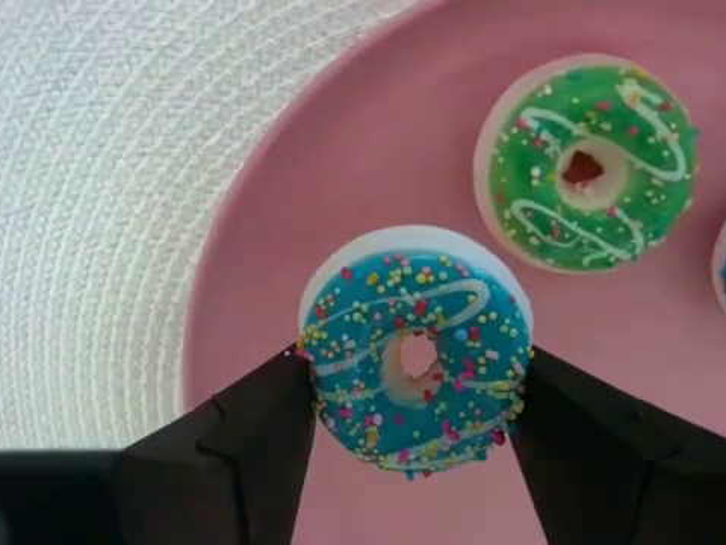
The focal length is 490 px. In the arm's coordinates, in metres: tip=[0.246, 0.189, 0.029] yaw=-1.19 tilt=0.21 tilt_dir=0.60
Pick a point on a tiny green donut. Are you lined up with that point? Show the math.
Tiny green donut: at (587, 164)
Where the gripper would land: (413, 363)
Error right in the picture ~ 0.041 m
Error up in the picture ~ 0.045 m
Picture right, in the arm's axes = (cos(yaw), sin(yaw)) = (cos(-1.19), sin(-1.19)) = (0.372, -0.928)
Picture up, in the arm's axes = (-sin(yaw), cos(yaw)) = (0.928, 0.372)
Move = error right * picture right + error up * picture up = 0.041 * (0.372, -0.928) + 0.045 * (0.928, 0.372) = (0.057, -0.021) m
New position = tip + move = (0.246, 0.189) + (0.057, -0.021) = (0.303, 0.168) m
Length of the move = sqrt(0.057**2 + (-0.021)**2) = 0.061 m
Lined up (within 0.02 m)? 0.061 >= 0.02, so no
